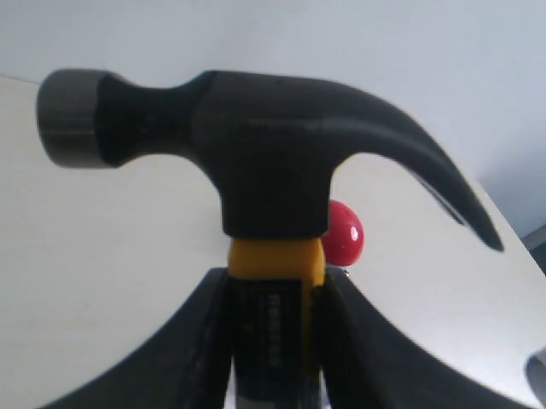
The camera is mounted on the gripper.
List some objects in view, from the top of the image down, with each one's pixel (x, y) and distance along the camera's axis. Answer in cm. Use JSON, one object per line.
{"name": "gray cylindrical object", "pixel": [66, 100], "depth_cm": 8.5}
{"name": "red ball", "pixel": [343, 243], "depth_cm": 47.4}

